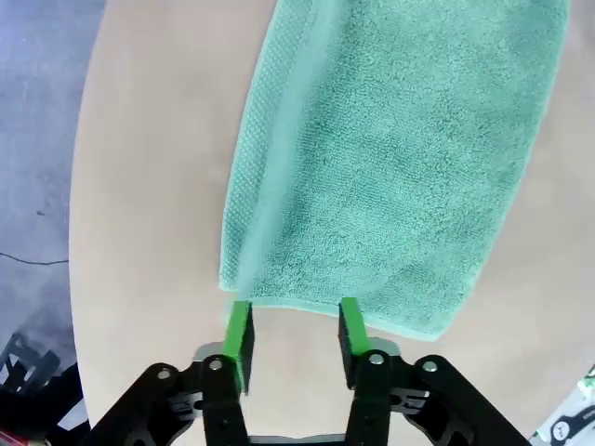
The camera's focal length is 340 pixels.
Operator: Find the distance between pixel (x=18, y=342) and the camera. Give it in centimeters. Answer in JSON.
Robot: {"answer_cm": 134.5}
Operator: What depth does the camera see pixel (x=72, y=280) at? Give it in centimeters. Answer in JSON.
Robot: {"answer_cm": 20.4}
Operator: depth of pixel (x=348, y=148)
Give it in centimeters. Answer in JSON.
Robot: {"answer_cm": 17.8}
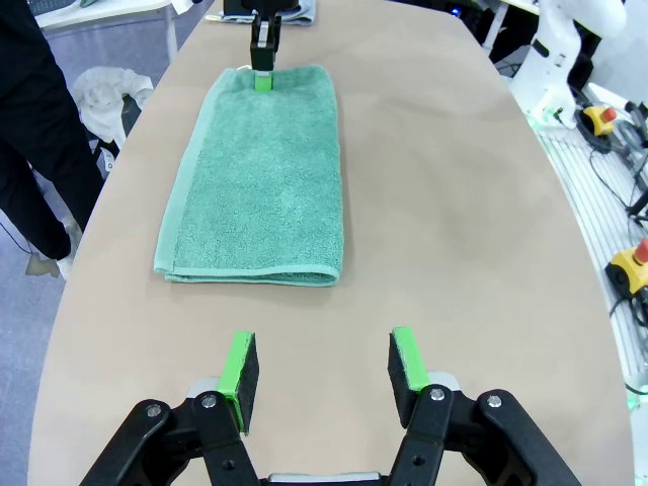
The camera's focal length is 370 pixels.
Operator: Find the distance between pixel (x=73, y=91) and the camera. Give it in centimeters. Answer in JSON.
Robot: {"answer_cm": 108.2}
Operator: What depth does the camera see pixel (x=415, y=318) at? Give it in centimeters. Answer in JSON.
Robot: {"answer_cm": 32.0}
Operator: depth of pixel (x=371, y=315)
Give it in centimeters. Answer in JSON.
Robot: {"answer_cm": 31.8}
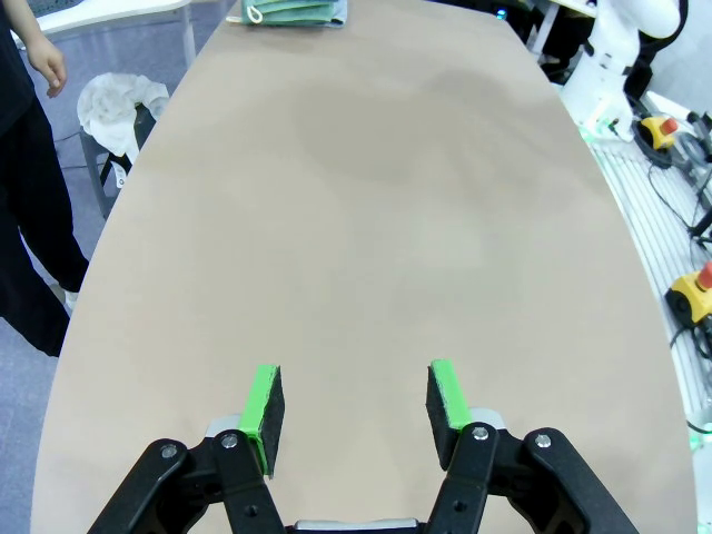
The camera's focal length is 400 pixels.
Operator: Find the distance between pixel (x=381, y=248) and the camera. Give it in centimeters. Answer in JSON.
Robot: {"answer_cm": 36.7}
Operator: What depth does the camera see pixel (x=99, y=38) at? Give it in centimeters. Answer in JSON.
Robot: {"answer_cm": 231.7}
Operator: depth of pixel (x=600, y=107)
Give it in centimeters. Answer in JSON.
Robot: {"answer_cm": 71.0}
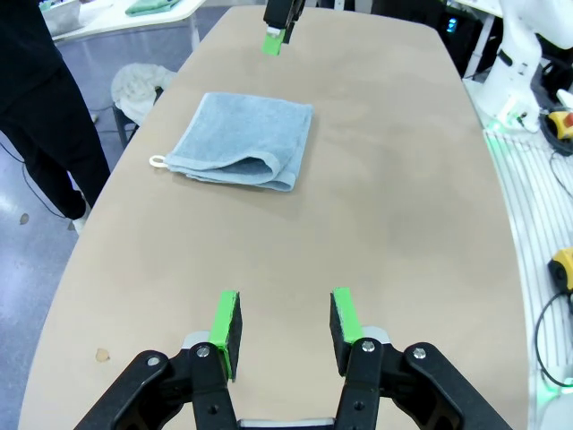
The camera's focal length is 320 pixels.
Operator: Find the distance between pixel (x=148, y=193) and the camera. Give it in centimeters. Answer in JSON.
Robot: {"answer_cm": 42.3}
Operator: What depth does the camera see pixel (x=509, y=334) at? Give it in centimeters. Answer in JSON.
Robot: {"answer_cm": 31.1}
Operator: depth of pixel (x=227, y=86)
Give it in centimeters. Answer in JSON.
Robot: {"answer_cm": 55.7}
